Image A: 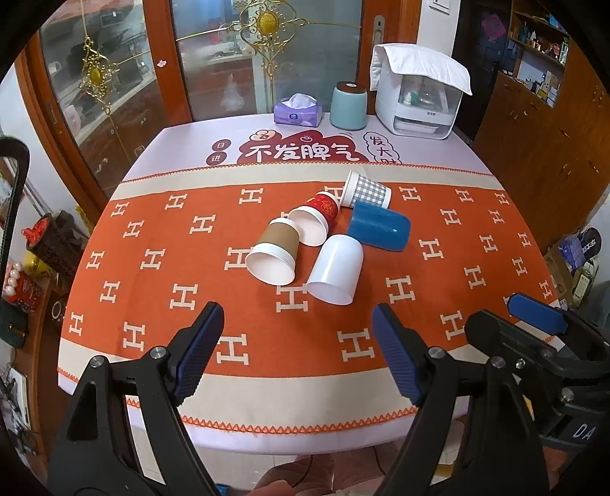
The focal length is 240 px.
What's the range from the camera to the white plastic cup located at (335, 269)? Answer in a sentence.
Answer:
Seen from the camera, the white plastic cup located at (335, 269) lies at a depth of 31.7 cm.
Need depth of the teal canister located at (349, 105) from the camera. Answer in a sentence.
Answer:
Measured from the camera, the teal canister located at (349, 105) is 59.4 cm away.
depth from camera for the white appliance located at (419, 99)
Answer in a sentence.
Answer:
From the lens, the white appliance located at (419, 99) is about 55.9 cm away.
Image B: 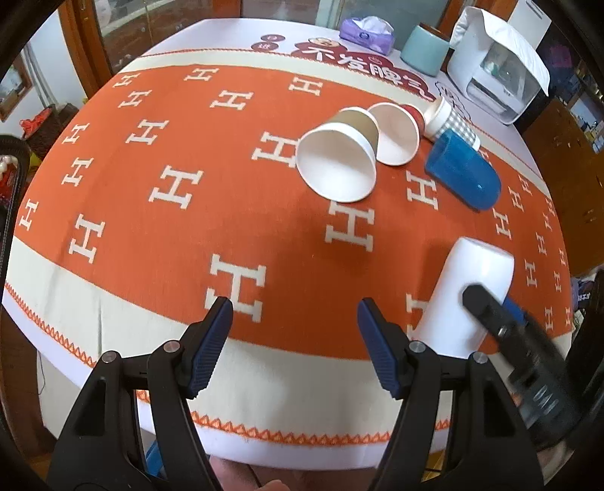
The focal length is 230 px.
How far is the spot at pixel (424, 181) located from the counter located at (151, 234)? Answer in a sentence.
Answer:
The actual distance between the spot at pixel (424, 181) and the counter located at (151, 234) is close to 31.4 cm.
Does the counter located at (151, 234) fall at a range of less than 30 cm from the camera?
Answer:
Yes.
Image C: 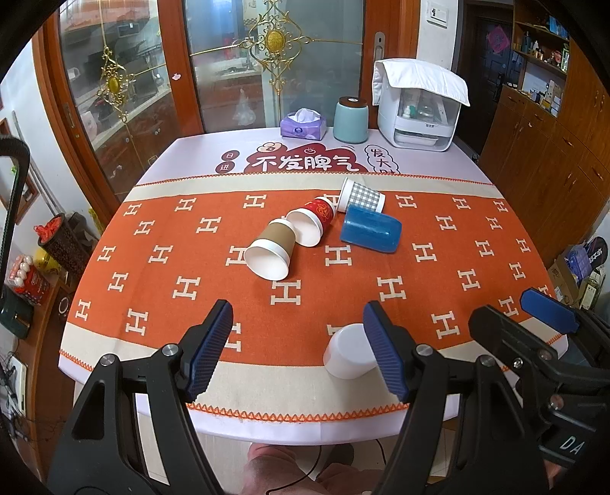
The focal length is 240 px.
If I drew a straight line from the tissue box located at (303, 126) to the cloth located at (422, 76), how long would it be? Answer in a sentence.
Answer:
A straight line from the tissue box located at (303, 126) to the cloth located at (422, 76) would be 42.3 cm long.
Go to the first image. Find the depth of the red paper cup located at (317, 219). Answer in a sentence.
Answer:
From the lens, the red paper cup located at (317, 219) is about 36.2 cm away.
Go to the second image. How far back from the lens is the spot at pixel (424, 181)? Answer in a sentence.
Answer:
The distance between the lens and the spot at pixel (424, 181) is 25.8 cm.
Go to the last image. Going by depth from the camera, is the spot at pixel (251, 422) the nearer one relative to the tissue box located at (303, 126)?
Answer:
Yes.
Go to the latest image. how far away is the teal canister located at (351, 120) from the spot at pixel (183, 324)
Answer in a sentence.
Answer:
In the real scene, the spot at pixel (183, 324) and the teal canister located at (351, 120) are separated by 69.3 cm, point to point.
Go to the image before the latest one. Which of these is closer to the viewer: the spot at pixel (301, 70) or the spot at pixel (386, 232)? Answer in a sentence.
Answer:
Of the spot at pixel (301, 70) and the spot at pixel (386, 232), the lower depth value goes to the spot at pixel (386, 232).
